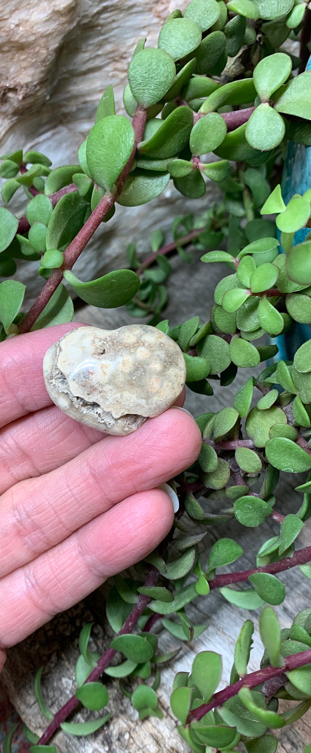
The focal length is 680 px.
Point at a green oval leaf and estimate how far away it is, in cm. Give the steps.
Position in the image: (109, 148)
Edge pixels: (102, 187), (117, 115)
Span in the image = √((117 - 102)² + (187 - 115)²) = 74 px
True span ≈ 1.8 cm
Depth = focal length × true span / span in the image = 680 × 1.8 / 74 = 16.5 cm
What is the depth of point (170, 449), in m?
0.177
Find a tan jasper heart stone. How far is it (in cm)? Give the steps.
Position in the image: (114, 376)
Edge pixels: (44, 379), (184, 373)
Span in the image = √((184 - 44)² + (379 - 373)²) = 140 px
True span ≈ 3.6 cm
Depth = focal length × true span / span in the image = 680 × 3.6 / 140 = 17.5 cm
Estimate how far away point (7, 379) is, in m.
0.198
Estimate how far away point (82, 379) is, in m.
0.175
